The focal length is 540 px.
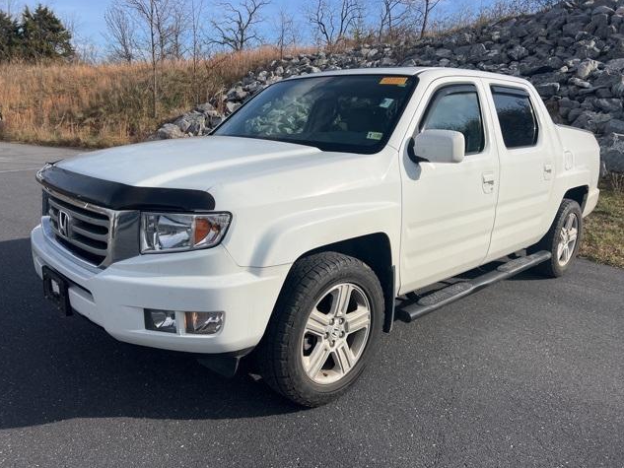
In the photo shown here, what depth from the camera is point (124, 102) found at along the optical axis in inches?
871

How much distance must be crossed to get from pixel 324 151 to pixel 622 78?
10568mm

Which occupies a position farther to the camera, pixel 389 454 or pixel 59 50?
pixel 59 50

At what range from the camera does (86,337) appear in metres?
3.71

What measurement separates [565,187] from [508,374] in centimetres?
239

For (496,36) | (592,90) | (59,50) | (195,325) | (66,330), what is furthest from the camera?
(59,50)

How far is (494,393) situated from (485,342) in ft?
2.41

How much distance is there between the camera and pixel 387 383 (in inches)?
131

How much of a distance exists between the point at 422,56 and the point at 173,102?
400 inches

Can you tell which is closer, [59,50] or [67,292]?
[67,292]

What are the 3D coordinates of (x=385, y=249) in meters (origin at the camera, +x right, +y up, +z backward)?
(0.44, -0.09, -3.23)

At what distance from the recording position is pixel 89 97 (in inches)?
910

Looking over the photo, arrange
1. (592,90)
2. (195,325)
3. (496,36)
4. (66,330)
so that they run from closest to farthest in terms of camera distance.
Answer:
(195,325), (66,330), (592,90), (496,36)

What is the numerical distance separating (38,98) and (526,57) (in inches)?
816

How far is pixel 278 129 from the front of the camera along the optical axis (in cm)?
390

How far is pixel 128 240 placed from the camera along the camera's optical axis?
8.33 feet

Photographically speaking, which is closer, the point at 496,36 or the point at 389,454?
the point at 389,454

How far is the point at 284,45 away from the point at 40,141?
10717 millimetres

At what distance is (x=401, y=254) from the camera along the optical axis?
131 inches

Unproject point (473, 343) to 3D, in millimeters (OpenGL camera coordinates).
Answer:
(1177, -797, -3918)

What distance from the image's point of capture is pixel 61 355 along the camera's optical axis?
347cm

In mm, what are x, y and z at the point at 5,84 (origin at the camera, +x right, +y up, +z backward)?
(-14710, 7190, -25750)

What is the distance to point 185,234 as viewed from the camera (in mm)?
2514
